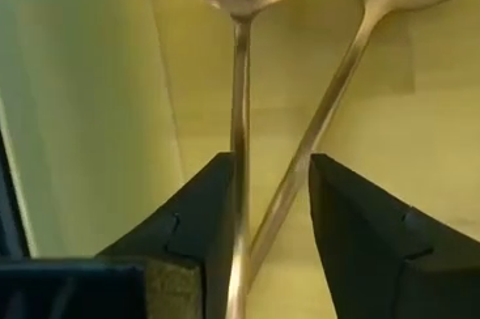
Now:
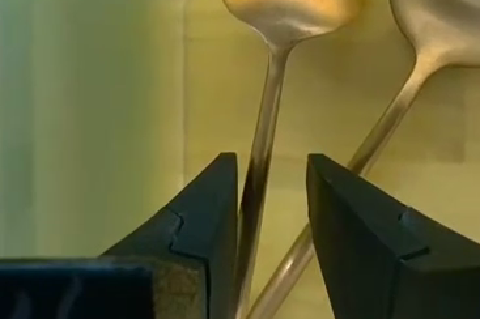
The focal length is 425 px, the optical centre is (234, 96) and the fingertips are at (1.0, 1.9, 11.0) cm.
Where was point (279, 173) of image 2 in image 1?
[257, 124]
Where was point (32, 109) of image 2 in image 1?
[32, 109]
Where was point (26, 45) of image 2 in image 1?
[15, 52]
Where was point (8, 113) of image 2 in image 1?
[13, 117]
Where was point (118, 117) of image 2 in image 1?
[108, 98]
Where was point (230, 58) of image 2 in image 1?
[201, 27]
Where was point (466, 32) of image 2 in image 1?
out of view
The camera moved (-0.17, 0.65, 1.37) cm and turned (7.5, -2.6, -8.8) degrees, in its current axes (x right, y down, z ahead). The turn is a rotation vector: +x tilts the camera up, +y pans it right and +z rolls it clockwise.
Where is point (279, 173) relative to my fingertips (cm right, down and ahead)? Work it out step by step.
Same point in image 1: (257, 124)
Lens distortion: small, but there's too little parallax to triangulate reliably
Estimated depth ≈ 13.0 cm
Right of the camera = (x - centre x) · depth / focal length = (279 - 234) · 13.0 / 425 = 1.4 cm
Down from the camera = (y - centre y) · depth / focal length = (173 - 96) · 13.0 / 425 = 2.4 cm
From the fingertips = (right, down, depth) - fingertips = (1.4, 2.4, 13.0) - (1.0, 1.9, 11.0) = (0.4, 0.5, 2.0) cm
Between the fingers? no
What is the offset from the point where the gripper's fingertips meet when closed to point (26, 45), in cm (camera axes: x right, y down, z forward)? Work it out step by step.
Same point in image 1: (15, 52)
Lens distortion: small
Without the rotation = (15, 52) rotated by (-7.5, 2.6, 8.8) degrees = (46, 77)
Parallax in y = 77 - 45 = 32 px
Pixels from centre = 77 - 96 = -19 px
Depth = (focal length · move down - pixels from centre · move ahead) / parallax = (425 · 0.65 - (-19) · 1.37) / 32 = (276.25 - (-26.03)) / 32 = 302.28 / 32 = 9.4 cm
Right of the camera = (x - centre x) · depth / focal length = (26 - 234) · 9.4 / 425 = -4.6 cm
Down from the camera = (y - centre y) · depth / focal length = (45 - 96) · 9.4 / 425 = -1.1 cm
From the fingertips = (right, down, depth) - fingertips = (-4.6, -1.1, 9.4) - (1.0, 1.9, 11.0) = (-5.6, -3.0, -1.6) cm
Between the fingers? no
